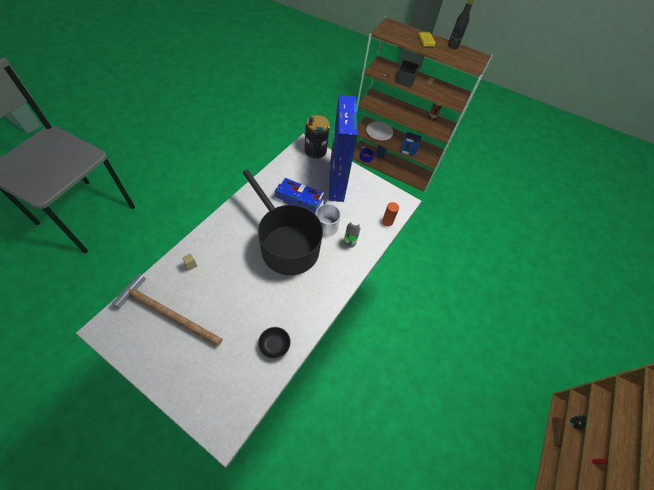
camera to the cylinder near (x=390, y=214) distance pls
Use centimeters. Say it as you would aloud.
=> one hundred twenty-six centimetres
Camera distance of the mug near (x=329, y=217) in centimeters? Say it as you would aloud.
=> one hundred thirty-two centimetres
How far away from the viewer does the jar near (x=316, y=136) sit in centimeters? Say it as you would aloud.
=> one hundred thirty-seven centimetres
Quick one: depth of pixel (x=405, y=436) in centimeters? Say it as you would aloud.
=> one hundred eighty centimetres
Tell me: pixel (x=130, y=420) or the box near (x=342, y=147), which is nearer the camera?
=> the box near (x=342, y=147)
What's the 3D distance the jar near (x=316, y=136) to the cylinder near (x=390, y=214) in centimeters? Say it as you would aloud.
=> forty centimetres
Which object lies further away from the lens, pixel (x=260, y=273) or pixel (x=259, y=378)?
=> pixel (x=260, y=273)
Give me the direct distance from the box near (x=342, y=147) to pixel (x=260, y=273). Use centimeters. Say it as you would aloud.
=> forty-seven centimetres
